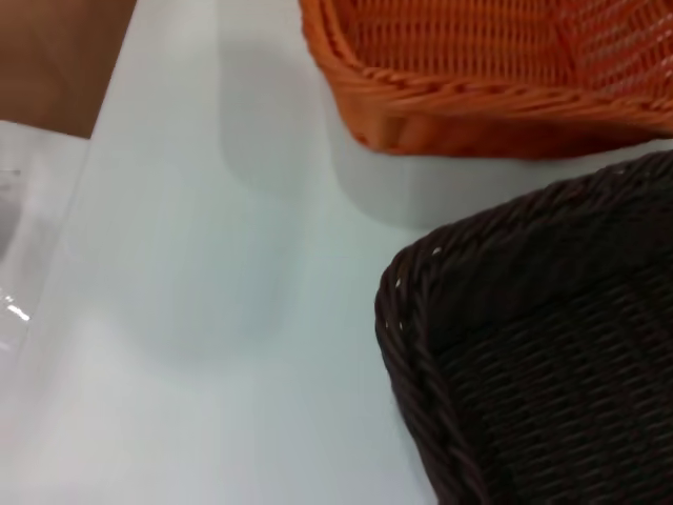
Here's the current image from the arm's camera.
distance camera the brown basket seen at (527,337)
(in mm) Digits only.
310

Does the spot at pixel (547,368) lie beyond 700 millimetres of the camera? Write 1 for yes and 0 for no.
0

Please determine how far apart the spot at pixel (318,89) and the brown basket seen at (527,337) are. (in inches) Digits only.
6.7

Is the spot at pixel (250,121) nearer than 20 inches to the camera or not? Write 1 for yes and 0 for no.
1

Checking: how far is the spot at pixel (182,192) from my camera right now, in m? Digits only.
0.319

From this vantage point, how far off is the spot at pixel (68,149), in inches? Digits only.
12.4

